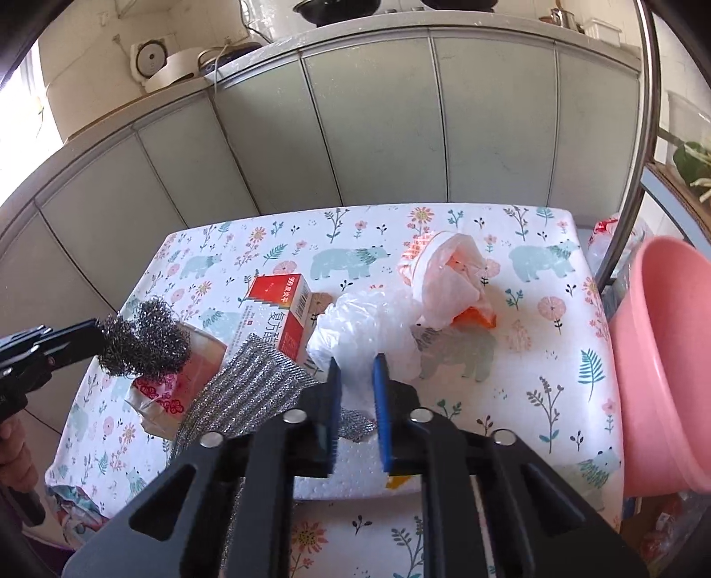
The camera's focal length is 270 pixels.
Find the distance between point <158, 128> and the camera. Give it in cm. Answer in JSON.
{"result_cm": 54.3}
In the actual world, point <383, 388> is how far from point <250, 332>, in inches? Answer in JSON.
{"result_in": 4.4}
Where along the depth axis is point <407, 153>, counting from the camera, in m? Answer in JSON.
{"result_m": 0.813}
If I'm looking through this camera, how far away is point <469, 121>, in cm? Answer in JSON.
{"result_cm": 67.6}
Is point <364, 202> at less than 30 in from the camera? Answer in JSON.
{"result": false}
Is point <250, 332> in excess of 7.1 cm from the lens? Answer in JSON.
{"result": true}
